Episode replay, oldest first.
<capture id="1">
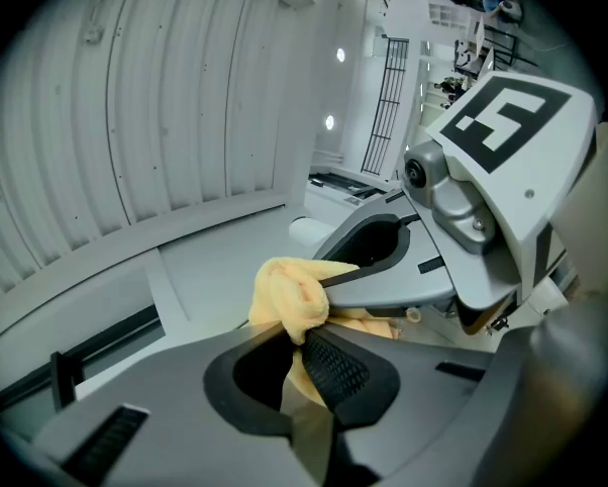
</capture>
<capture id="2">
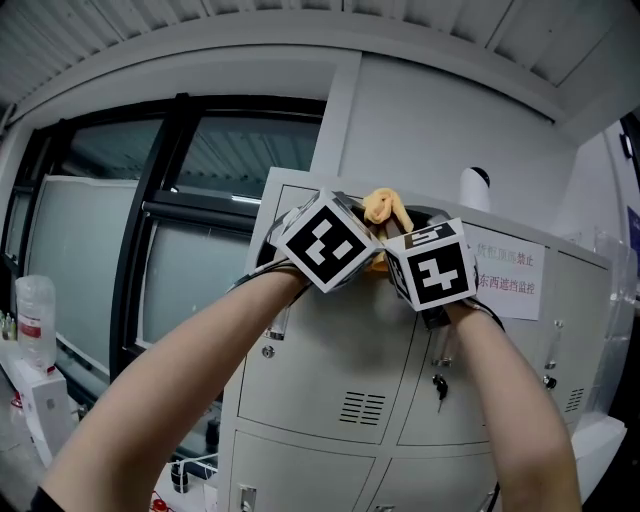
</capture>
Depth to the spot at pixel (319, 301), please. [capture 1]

roughly 103 millimetres

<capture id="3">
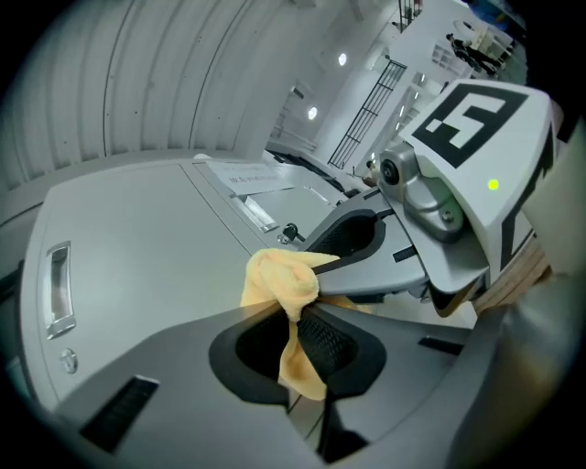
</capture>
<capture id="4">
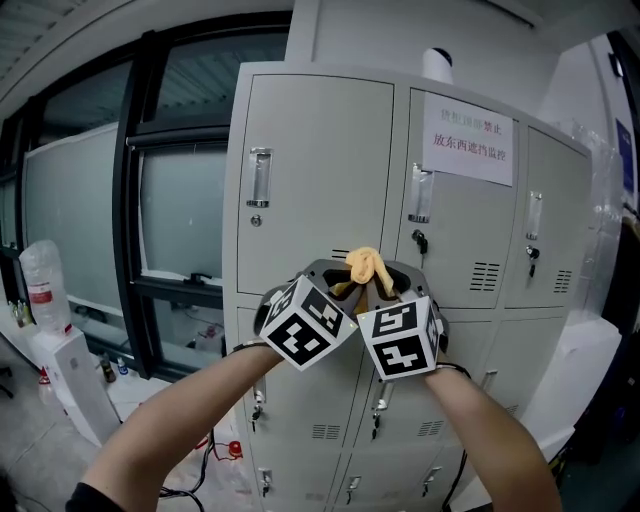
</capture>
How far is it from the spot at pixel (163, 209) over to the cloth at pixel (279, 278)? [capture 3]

roughly 198 millimetres

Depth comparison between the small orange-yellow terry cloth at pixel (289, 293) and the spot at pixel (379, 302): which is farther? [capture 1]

the small orange-yellow terry cloth at pixel (289, 293)

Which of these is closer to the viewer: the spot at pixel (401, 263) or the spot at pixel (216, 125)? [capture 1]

the spot at pixel (401, 263)

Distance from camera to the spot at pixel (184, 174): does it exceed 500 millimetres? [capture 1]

yes

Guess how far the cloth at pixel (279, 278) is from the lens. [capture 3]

roughly 97 millimetres

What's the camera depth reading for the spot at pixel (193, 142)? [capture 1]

roughly 750 millimetres

